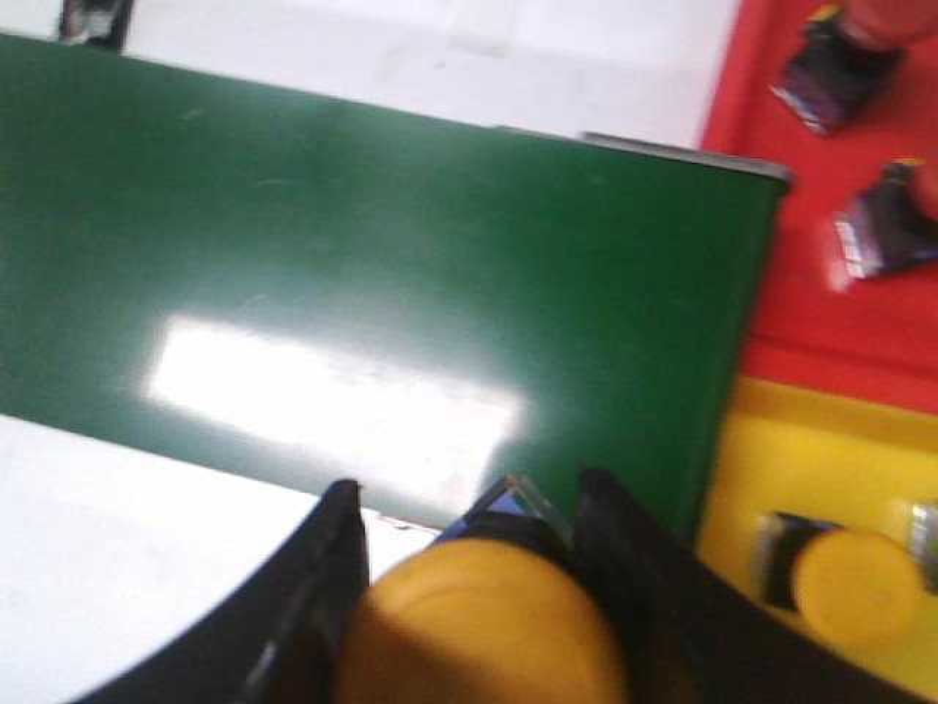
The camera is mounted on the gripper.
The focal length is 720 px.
Operator: teleop here, will the yellow button located at (858, 590) fit between the pads at 2 cm open?
Robot: no
Operator: How much is the distance from the yellow button located at (858, 590) to the glossy yellow plastic tray located at (852, 462)?
Robot: 8.7 cm
Operator: How far away does the red tray located at (836, 333) sit from the point where this was shot?
Robot: 31.1 cm
